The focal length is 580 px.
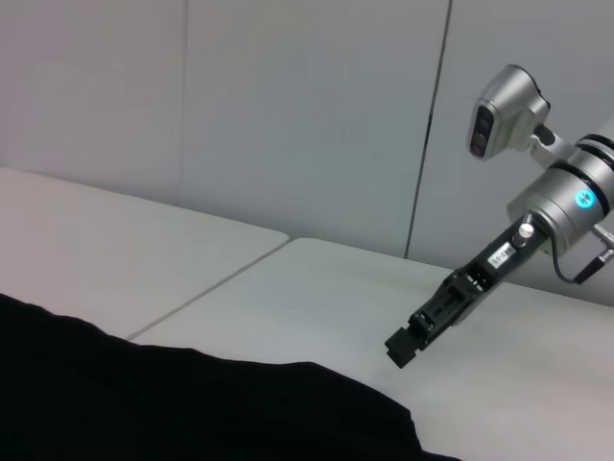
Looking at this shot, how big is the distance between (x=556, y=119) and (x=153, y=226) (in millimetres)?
546

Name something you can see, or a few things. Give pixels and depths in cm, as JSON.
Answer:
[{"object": "white table", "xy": [289, 298], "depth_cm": 64.4}]

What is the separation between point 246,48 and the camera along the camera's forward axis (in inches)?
32.99

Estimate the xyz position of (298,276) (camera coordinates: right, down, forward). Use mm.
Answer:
(-2, 52, 709)

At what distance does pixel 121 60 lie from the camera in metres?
0.90

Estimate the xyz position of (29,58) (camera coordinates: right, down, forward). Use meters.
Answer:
(-0.436, -0.282, 0.949)

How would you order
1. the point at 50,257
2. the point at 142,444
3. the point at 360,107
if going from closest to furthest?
the point at 142,444 → the point at 50,257 → the point at 360,107

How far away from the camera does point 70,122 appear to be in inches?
37.72

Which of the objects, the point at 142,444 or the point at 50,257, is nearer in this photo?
the point at 142,444

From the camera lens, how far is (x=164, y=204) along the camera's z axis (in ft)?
3.03

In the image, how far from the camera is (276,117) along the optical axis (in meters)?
0.85

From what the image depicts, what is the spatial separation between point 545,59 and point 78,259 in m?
0.61

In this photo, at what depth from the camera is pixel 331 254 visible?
31.53 inches

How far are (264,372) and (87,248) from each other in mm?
334

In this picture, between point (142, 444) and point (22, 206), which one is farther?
point (22, 206)

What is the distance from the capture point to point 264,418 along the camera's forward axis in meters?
0.42

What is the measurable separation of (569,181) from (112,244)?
1.712 ft

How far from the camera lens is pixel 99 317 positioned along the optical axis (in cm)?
54.9
